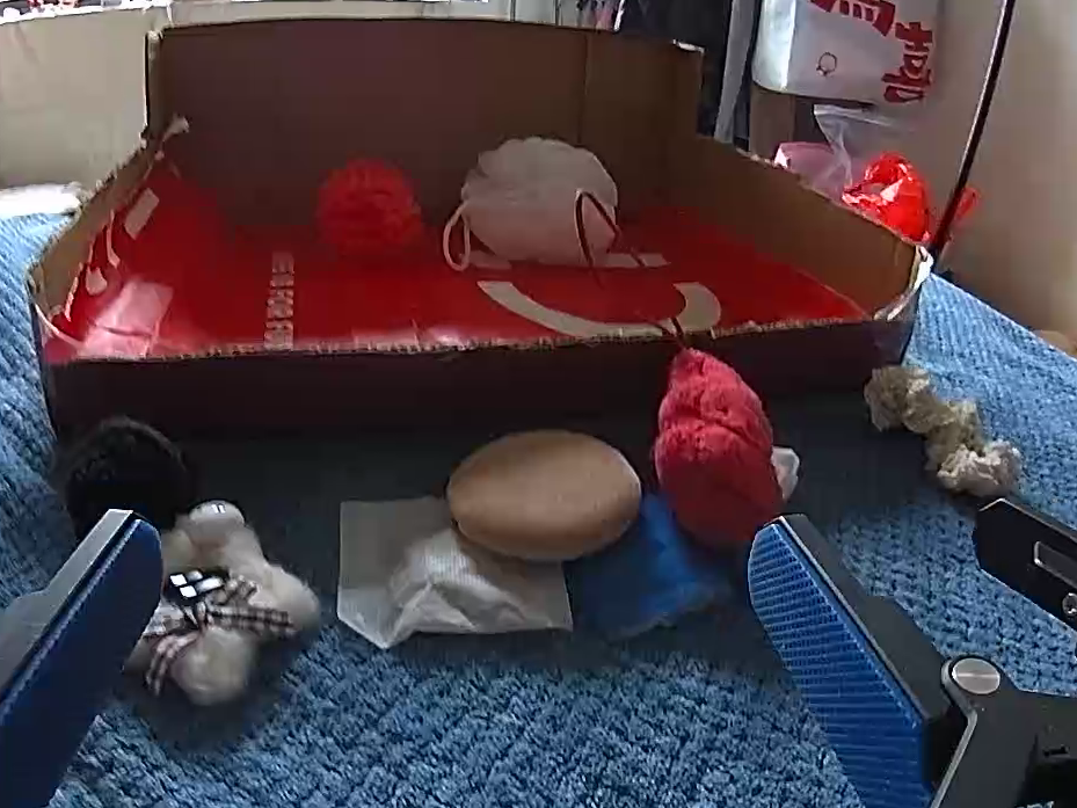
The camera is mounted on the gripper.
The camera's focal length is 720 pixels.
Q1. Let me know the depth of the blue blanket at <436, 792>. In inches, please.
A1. 5 inches or so.

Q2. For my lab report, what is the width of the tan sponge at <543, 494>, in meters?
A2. Something like 0.05 meters.

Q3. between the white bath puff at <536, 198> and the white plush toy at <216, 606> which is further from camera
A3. The white bath puff, I'd say.

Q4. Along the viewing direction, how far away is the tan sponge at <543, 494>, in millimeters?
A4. 193 millimeters, roughly.

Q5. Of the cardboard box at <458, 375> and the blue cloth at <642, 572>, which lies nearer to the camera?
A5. The blue cloth, it seems.

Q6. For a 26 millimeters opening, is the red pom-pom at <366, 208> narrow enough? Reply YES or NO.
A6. NO

